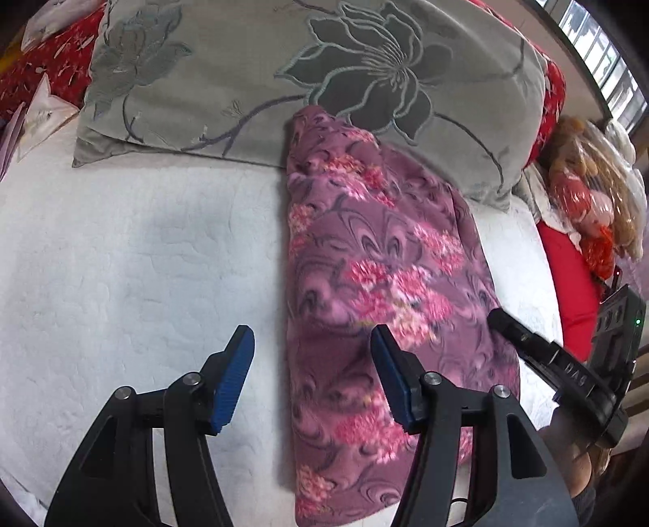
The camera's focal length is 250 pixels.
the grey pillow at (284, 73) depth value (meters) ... 0.180
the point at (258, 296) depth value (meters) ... 0.180
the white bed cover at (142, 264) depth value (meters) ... 0.165
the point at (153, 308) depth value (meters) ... 0.154
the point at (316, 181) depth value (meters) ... 0.178
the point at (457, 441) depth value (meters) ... 0.046
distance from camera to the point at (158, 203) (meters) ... 0.191
